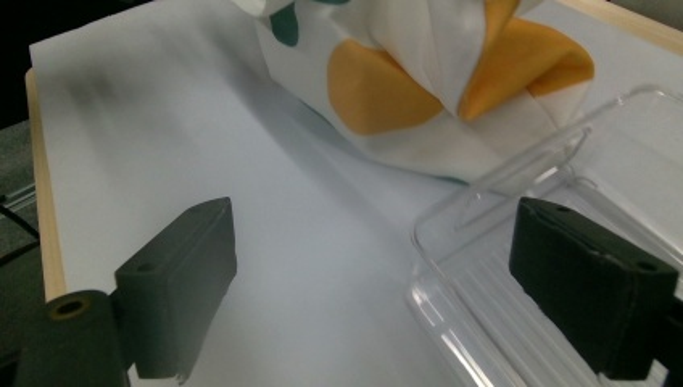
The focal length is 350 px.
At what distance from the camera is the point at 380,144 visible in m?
0.250

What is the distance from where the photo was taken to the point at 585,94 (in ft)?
0.891

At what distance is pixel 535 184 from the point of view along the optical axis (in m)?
0.228

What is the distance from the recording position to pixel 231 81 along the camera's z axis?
33.5cm

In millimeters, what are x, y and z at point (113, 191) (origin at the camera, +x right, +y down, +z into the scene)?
(-179, -1, 274)

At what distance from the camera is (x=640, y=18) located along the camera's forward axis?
359mm

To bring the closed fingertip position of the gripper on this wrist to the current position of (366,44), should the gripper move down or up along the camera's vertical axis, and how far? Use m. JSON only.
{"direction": "up", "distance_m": 0.095}

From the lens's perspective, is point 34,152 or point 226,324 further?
point 34,152

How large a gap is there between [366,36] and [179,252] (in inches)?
7.14

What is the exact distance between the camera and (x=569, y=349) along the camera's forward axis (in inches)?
7.01

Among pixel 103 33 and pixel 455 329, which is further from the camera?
pixel 103 33

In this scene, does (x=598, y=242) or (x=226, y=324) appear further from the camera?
(x=226, y=324)

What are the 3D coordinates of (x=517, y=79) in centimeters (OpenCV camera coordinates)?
(10.2, -6.5, 20.2)

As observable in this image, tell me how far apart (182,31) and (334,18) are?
0.881 ft

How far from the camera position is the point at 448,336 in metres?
0.188

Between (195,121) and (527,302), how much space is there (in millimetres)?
287

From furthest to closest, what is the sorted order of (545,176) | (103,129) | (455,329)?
(103,129) > (545,176) > (455,329)

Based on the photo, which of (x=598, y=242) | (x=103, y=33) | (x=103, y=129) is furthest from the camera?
(x=103, y=33)

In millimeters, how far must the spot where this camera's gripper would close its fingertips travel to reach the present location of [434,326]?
112

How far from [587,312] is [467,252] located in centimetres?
14.3

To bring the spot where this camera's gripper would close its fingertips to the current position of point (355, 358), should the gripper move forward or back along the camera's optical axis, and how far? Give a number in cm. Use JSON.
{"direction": "forward", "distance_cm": 7.4}

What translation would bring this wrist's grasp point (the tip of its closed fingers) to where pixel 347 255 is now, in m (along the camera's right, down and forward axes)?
(-0.005, 0.033, 0.109)

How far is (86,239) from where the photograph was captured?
0.826ft

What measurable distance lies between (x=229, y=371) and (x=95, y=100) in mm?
302

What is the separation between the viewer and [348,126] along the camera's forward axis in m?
0.247

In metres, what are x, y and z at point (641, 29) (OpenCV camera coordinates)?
(0.299, -0.162, 0.346)

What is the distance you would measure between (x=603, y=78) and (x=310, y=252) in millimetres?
278
